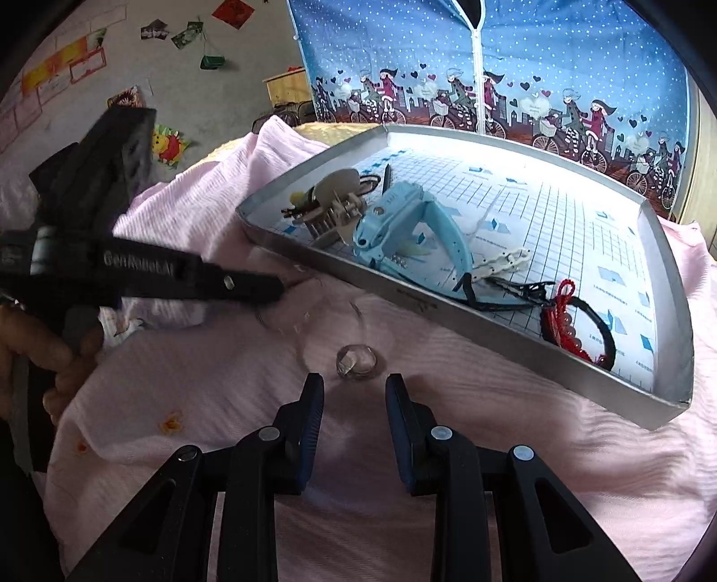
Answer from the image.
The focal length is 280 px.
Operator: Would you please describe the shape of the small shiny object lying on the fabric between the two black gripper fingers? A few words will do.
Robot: Round, like a ring
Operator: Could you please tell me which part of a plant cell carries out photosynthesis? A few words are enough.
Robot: The chloroplast
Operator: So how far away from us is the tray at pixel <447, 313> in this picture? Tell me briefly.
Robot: That's 12.2 cm.
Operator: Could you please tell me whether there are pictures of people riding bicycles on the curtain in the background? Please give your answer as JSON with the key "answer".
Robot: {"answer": "yes"}
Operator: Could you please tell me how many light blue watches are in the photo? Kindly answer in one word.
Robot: One
